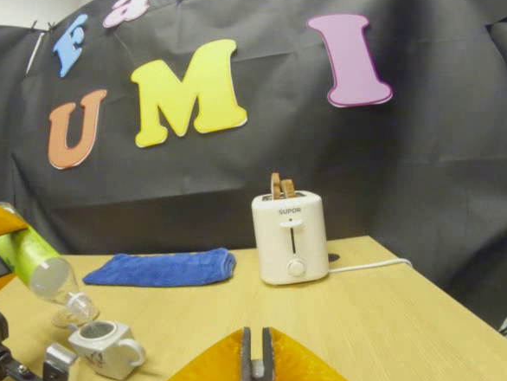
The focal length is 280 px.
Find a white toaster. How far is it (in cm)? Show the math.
Pixel: (291, 239)
Edge pixels: (256, 241), (326, 233)
Size in the image = √((326 - 256)² + (241 - 233)²) = 70 px
True size ≈ 12.1 cm
Distance = focal length · true size / size in the image = 280 · 12.1 / 70 = 48.4 cm
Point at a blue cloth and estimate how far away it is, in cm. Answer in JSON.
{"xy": [172, 269], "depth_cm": 57.0}
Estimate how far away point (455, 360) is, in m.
0.18
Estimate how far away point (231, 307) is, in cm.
40.6
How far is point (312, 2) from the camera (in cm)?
58.2
